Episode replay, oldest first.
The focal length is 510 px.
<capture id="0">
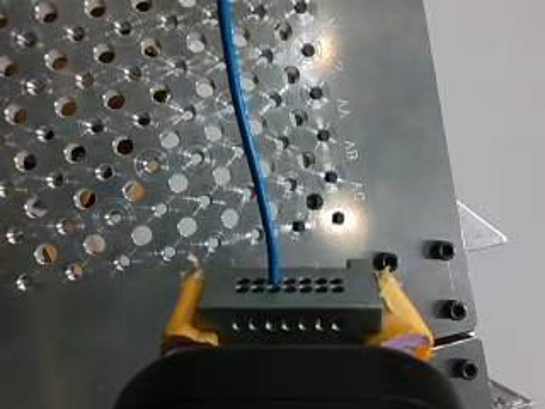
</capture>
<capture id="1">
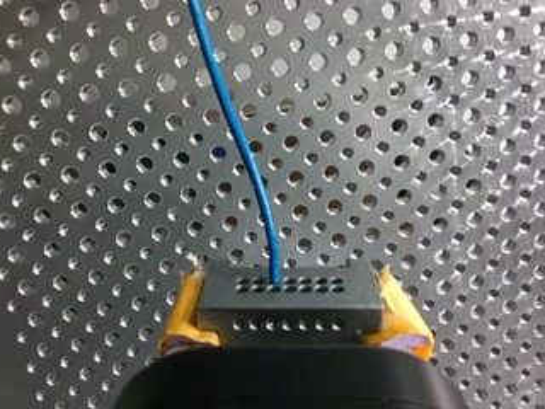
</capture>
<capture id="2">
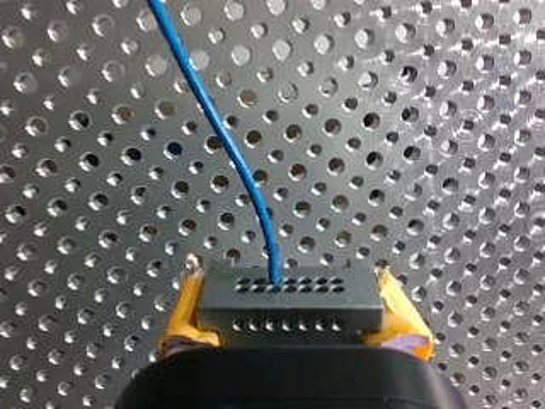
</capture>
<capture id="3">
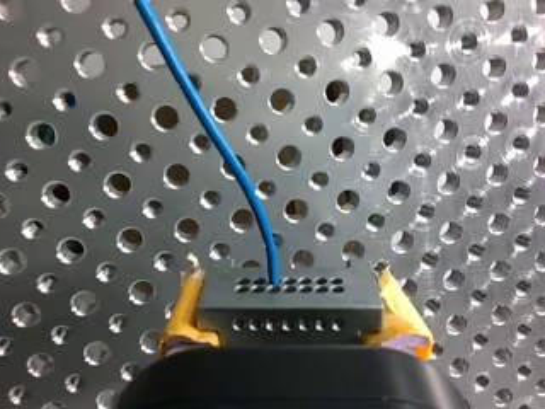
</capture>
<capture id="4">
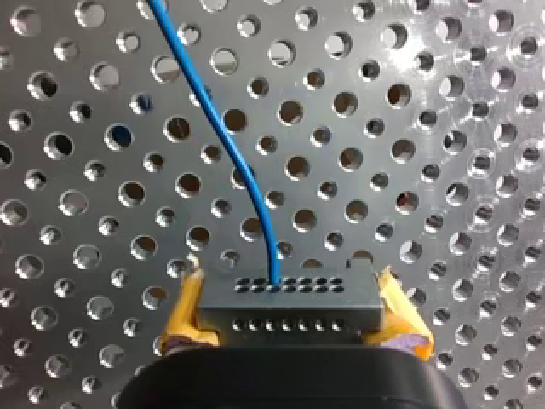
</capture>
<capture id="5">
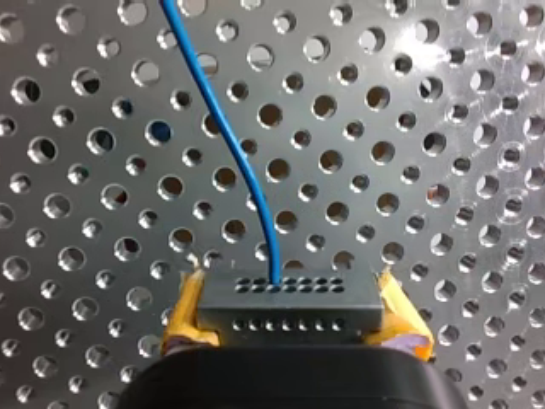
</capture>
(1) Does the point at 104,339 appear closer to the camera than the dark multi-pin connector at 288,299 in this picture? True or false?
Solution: false
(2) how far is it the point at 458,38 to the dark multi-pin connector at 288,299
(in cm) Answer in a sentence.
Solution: Taking depth into account, the point at 458,38 and the dark multi-pin connector at 288,299 are 12.4 centimeters apart.
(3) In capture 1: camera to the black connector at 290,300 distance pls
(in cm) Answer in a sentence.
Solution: The distance from the camera to the black connector at 290,300 is 12.2 centimeters.
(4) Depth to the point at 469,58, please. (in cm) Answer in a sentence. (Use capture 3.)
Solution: The point at 469,58 appears at a camera distance of 18.8 centimeters.
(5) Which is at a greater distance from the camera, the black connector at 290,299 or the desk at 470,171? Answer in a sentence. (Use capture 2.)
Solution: Comparing the desk at 470,171 and the black connector at 290,299, the more distant object is the desk.
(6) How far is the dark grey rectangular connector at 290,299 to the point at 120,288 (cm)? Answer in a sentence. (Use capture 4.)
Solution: The straight-line distance between the dark grey rectangular connector at 290,299 and the point at 120,288 is 9.3 centimeters.
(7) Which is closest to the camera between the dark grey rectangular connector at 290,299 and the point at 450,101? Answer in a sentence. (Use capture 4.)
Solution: Weighing the dark grey rectangular connector at 290,299 against the point at 450,101 for camera distance, the nearer is the dark grey rectangular connector at 290,299.
